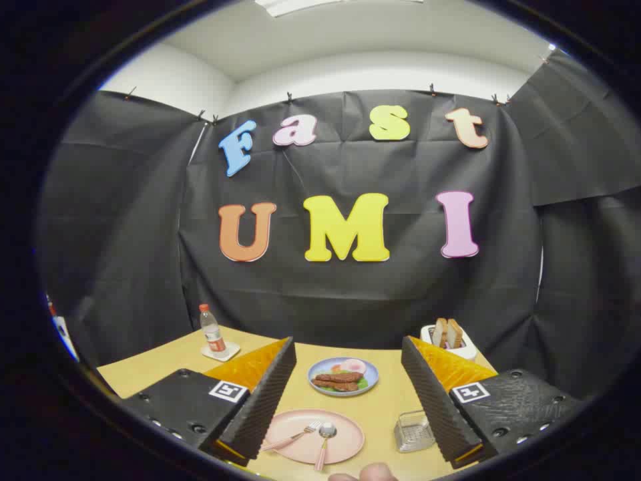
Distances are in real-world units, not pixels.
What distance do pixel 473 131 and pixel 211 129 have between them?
5.042ft

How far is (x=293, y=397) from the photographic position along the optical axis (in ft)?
1.346

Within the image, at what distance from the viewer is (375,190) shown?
2.668 ft

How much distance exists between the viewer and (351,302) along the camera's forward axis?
0.799m

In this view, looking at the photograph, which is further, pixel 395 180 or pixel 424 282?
pixel 395 180

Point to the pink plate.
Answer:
(346, 446)

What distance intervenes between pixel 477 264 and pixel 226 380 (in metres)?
0.889

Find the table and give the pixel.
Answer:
(386,414)

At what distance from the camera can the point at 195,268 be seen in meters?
1.006

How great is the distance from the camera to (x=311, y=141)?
35.54 inches

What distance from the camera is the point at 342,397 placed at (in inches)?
16.04

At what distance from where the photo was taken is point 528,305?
1.844 feet

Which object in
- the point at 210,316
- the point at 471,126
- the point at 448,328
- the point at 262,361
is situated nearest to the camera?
the point at 262,361

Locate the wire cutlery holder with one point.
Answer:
(414,431)

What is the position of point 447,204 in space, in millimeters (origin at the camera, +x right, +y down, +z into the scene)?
(488, -168, 725)

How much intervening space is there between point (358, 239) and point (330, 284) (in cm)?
22.9

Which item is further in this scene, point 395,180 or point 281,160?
point 281,160

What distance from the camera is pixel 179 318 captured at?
91.5cm

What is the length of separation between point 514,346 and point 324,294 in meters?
0.965

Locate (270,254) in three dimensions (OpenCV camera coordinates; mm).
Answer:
(-215, 69, 906)
